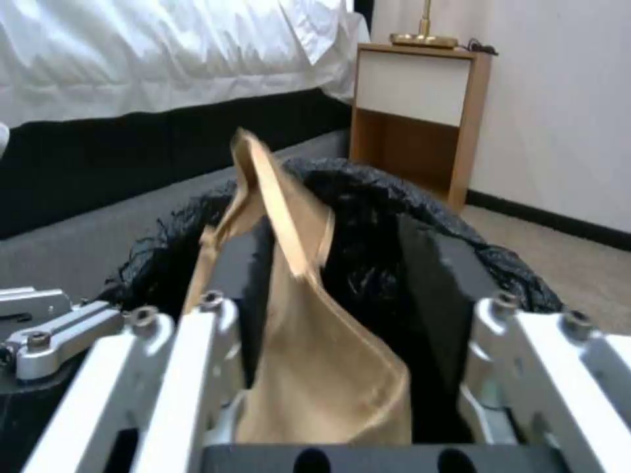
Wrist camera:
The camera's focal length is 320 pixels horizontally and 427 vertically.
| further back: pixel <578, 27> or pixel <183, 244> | Pixel <578, 27>. |
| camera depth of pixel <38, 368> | 10.6 cm. |
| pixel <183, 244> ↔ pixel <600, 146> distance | 137.1 cm. |
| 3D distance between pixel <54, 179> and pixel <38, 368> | 56.7 cm. |
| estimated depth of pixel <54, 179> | 53.9 cm. |
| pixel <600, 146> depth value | 105.5 cm. |
